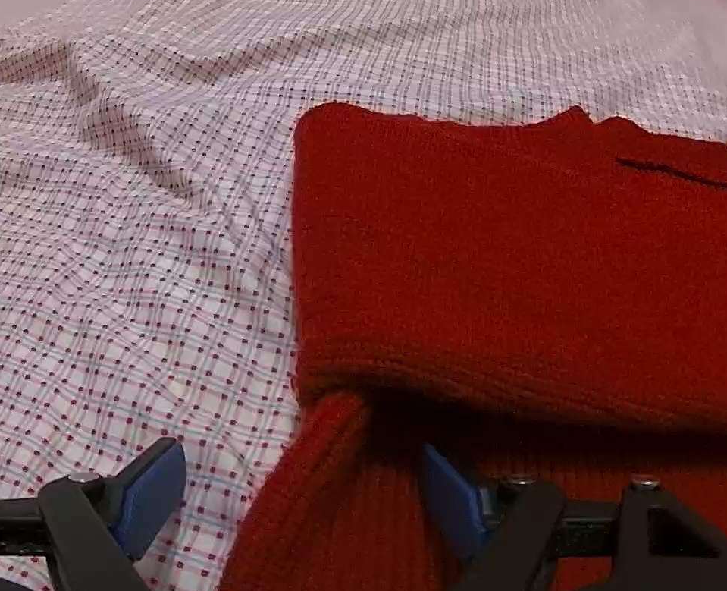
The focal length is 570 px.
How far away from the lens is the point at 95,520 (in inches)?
3.13

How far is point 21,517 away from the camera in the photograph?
0.081 m

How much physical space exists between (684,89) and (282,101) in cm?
29.9

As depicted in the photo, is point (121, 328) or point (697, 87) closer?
point (121, 328)

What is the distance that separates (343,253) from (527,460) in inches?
3.46

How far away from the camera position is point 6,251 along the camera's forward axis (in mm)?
222

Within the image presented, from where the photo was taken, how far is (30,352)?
18.4 cm

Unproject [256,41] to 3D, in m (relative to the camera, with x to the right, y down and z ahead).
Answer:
(-0.067, -0.169, 0.347)

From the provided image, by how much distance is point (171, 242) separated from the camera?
22.6cm

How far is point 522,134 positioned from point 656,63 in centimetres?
21.7

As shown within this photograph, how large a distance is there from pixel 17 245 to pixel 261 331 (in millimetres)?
129

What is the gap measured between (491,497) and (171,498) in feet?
0.241

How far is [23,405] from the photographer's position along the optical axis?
0.167 meters

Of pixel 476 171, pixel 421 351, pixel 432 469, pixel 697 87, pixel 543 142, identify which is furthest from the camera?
pixel 697 87

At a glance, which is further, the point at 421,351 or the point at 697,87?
the point at 697,87

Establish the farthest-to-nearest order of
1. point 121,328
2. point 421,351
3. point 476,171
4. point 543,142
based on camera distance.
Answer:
point 543,142
point 476,171
point 121,328
point 421,351

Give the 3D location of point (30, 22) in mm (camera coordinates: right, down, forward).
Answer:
(-292, -254, 409)

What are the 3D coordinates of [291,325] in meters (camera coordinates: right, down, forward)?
(-0.025, 0.010, 0.200)

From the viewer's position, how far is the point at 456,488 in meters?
0.116

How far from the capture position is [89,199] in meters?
0.248

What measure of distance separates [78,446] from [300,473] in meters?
0.075

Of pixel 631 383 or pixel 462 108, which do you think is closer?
pixel 631 383

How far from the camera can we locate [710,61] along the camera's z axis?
0.432 meters
